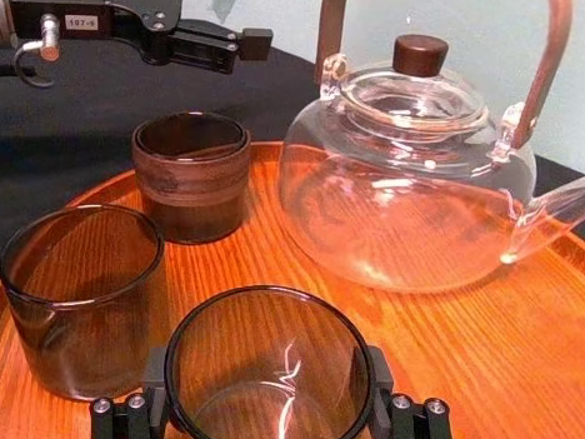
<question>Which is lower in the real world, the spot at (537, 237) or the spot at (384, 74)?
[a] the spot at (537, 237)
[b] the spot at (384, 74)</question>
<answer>a</answer>
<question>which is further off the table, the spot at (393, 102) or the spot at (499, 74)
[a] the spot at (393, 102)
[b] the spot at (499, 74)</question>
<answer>a</answer>
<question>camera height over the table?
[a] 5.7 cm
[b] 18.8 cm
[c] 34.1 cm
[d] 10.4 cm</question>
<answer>b</answer>
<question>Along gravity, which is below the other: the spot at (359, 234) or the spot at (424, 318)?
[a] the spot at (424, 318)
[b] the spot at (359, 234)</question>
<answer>a</answer>
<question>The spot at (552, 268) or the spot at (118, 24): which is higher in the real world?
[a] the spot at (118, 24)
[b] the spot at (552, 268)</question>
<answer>a</answer>
